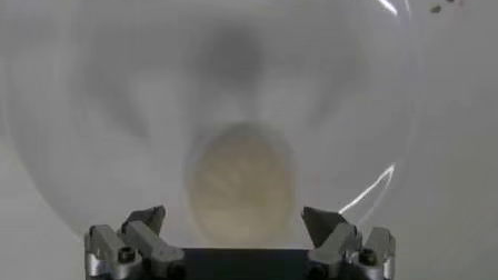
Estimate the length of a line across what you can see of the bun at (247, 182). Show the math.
Actual size ≈ 9.0 cm
Edges: (186, 182), (295, 182)
Size in the image = 295 − 186 = 109 px
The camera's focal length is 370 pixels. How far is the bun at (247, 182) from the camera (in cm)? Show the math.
Distance from the camera = focal length × actual size / size in the image = 370 × 9.0 / 109 = 30.6 cm
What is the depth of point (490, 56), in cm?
32.9
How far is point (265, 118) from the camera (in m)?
0.296
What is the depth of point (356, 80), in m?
0.304
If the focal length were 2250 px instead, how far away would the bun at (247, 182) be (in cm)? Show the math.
Distance from the camera = focal length × actual size / size in the image = 2250 × 9.0 / 109 = 185.8 cm
